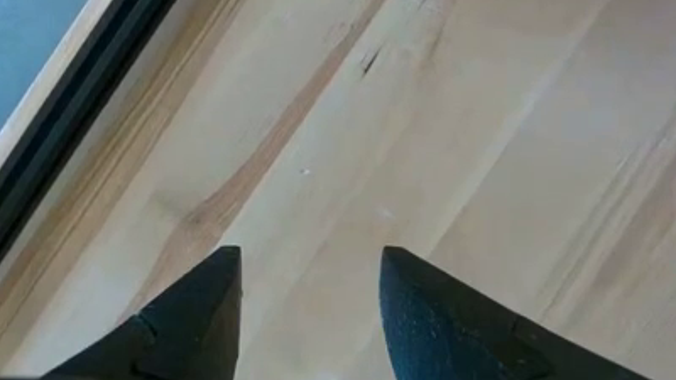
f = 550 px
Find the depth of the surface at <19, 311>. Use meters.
About 0.283 meters.
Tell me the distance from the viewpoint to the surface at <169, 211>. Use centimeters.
28.1 centimeters or so.
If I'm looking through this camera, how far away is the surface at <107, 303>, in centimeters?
I'd say 28.0 centimeters.
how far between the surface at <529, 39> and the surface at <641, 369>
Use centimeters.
About 15.8 centimeters.
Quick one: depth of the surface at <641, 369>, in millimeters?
The surface at <641, 369> sits about 262 millimeters away.
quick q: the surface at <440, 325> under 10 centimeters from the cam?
Yes.
